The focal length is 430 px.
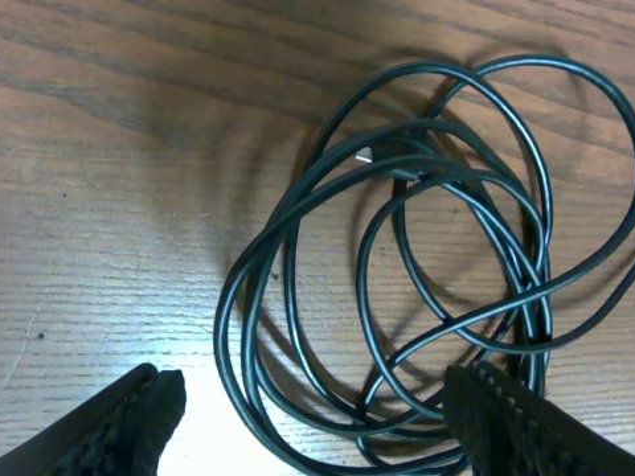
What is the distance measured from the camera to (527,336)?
0.658 feet

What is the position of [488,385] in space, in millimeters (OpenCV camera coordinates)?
(33, 28, 82)

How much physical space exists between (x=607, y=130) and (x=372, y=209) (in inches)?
5.08

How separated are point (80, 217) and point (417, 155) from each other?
128mm

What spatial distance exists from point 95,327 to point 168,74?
0.320ft

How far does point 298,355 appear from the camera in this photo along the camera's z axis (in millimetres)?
178

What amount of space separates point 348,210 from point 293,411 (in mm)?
86

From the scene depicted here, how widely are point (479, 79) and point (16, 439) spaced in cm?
23.0

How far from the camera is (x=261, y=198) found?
0.558 feet

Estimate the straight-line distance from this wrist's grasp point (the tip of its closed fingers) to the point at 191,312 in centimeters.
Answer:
8.8

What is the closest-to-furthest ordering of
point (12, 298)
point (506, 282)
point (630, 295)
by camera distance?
point (12, 298) < point (506, 282) < point (630, 295)

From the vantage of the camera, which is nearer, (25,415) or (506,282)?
(25,415)

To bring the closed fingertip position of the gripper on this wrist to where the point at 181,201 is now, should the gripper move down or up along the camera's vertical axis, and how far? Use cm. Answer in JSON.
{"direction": "up", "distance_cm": 4.8}

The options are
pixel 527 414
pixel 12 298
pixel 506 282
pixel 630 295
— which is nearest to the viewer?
pixel 527 414

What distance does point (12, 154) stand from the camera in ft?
0.477

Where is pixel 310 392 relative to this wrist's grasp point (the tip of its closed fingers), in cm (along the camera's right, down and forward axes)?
(-0.2, 3.3, 9.1)

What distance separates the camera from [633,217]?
206 mm

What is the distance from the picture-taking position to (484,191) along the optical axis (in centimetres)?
18.6

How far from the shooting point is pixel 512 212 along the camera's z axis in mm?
201

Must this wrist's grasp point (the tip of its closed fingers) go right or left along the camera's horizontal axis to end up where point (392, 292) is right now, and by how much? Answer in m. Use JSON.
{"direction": "right", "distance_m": 0.035}

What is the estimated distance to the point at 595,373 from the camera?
229mm

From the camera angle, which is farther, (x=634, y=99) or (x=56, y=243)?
(x=634, y=99)

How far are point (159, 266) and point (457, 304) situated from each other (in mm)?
132

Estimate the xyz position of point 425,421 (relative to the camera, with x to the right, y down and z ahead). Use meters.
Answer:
(0.051, 0.086, 0.201)

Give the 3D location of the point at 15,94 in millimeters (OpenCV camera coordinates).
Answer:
(-103, -49, 143)

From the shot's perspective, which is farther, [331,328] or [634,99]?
[634,99]

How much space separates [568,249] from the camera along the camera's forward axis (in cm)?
21.3
